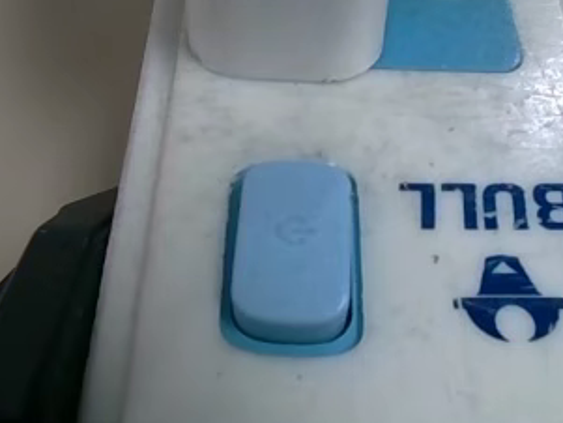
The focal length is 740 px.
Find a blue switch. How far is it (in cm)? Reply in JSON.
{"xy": [288, 296], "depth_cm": 6.7}
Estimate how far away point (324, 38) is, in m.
0.08
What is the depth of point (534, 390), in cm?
6.5
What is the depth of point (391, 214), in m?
0.08
